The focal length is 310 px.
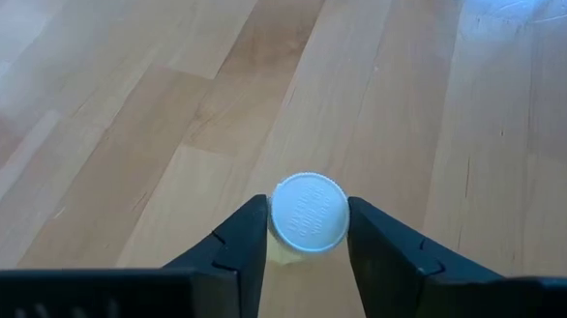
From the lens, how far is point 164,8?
9.24 inches

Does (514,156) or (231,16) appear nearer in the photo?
(514,156)

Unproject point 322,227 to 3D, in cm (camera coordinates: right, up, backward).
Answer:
(1.2, -2.1, -9.7)

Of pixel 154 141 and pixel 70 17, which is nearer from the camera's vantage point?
pixel 154 141

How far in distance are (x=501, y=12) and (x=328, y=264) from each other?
212 mm

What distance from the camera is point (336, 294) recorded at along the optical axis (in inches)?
5.79

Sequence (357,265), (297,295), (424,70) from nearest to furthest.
(357,265)
(297,295)
(424,70)

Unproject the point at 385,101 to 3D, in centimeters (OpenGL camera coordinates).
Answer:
(6.2, 3.5, -19.0)

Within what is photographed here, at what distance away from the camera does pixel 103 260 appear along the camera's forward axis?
158 mm

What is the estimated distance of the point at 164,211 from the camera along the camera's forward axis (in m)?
0.168

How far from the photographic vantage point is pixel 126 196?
172mm

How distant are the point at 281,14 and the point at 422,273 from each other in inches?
8.26

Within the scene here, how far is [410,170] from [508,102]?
0.078 meters

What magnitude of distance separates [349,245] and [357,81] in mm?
126

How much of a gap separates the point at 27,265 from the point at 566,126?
0.994ft

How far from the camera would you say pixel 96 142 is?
18.7cm

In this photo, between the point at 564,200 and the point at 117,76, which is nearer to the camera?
the point at 564,200

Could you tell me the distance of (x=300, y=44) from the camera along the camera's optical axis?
0.697 ft

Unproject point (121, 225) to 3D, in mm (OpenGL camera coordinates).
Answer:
(-86, -36, -165)

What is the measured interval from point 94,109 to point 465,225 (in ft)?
0.743

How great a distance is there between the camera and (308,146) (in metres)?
0.180

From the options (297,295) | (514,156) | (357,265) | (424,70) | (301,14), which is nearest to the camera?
(357,265)

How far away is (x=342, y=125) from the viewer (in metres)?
0.185
